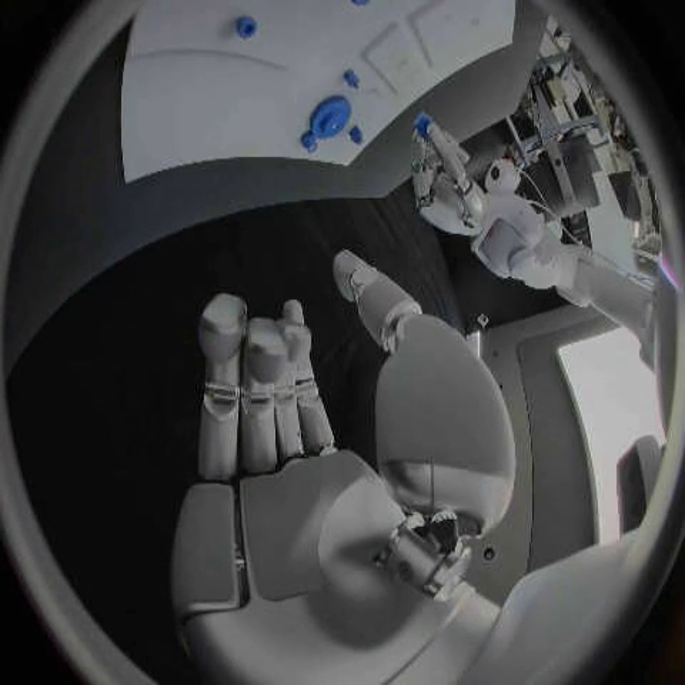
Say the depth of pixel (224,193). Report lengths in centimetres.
Roughly 22.7cm.

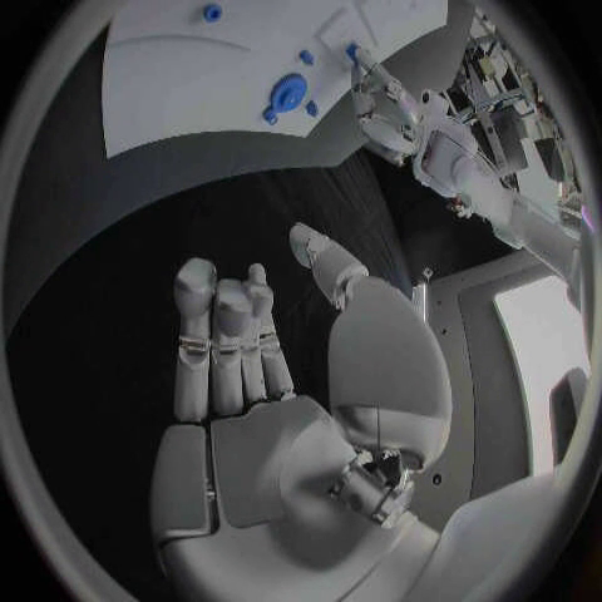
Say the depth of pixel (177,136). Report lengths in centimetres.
Roughly 14.5cm.

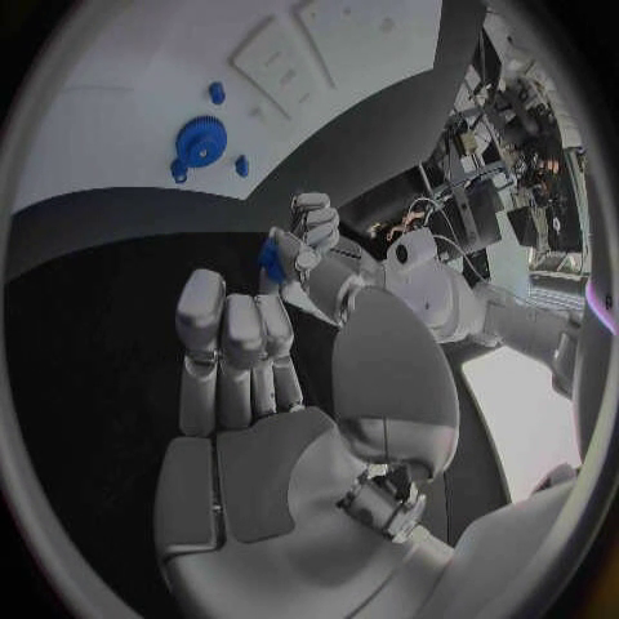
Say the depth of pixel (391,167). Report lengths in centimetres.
Roughly 45.9cm.

